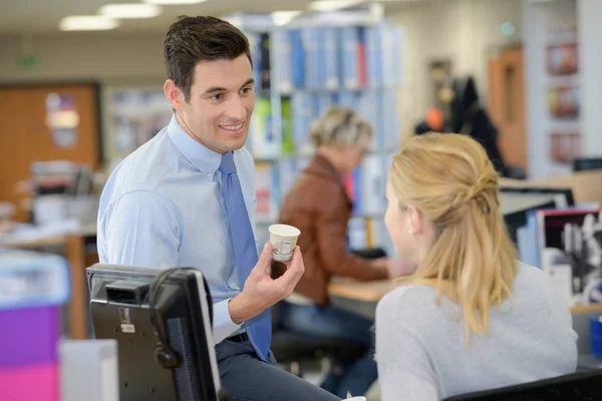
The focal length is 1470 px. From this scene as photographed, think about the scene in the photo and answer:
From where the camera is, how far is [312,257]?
6.76 m

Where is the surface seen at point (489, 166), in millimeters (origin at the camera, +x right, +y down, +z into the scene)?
(383, -68, 2991)

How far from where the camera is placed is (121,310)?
2841 millimetres

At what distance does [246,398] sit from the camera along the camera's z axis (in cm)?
329

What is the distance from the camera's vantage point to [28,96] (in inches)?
920

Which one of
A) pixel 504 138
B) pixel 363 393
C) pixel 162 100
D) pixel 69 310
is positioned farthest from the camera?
pixel 162 100

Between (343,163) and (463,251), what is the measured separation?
4174 mm

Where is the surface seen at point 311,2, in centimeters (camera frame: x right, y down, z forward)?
(13, -243, 1805)

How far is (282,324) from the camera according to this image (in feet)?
22.9

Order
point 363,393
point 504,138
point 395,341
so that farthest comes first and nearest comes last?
1. point 504,138
2. point 363,393
3. point 395,341

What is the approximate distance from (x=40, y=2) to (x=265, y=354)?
13.3 m

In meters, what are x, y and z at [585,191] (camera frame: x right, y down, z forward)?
(1.16, -0.03, 6.00)

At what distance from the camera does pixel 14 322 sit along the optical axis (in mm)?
1747

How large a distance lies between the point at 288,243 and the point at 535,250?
1687 mm

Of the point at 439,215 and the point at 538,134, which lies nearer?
the point at 439,215

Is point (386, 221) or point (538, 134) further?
point (538, 134)

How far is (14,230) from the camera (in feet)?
41.2

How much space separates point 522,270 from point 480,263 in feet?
0.49

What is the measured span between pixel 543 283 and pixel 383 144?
7.15m

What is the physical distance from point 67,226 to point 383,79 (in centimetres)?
328

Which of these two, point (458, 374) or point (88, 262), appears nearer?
point (458, 374)

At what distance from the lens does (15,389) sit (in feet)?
5.78

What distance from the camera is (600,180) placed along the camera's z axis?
20.0 feet
